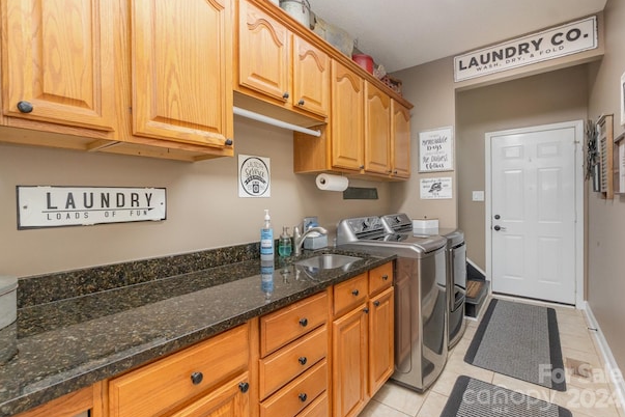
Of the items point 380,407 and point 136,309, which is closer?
point 136,309

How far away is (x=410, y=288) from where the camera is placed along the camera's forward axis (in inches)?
72.1

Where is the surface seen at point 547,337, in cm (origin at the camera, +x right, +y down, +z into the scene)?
(199, 109, 253)

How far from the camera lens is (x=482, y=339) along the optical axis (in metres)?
2.50

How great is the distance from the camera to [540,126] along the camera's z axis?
10.7 ft

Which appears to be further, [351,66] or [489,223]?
[489,223]

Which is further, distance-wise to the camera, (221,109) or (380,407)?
(380,407)

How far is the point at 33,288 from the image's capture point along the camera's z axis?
102cm

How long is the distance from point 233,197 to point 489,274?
336cm

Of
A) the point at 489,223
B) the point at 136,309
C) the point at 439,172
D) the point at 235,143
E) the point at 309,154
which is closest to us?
the point at 136,309

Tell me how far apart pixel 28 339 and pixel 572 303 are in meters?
4.30

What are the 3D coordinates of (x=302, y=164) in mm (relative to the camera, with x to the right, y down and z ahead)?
(-70, -300, 2015)

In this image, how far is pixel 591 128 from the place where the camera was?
2715mm

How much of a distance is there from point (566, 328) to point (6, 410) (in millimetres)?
3621

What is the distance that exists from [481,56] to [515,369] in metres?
2.58

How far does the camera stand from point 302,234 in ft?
6.68

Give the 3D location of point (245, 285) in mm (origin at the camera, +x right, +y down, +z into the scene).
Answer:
(-275, 315, 1226)

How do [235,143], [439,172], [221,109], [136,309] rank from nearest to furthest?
[136,309]
[221,109]
[235,143]
[439,172]

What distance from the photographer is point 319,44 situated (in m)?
1.77

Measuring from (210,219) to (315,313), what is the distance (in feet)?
2.42

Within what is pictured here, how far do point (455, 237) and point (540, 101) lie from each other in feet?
7.10

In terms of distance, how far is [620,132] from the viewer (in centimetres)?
181

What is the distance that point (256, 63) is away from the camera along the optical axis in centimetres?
139
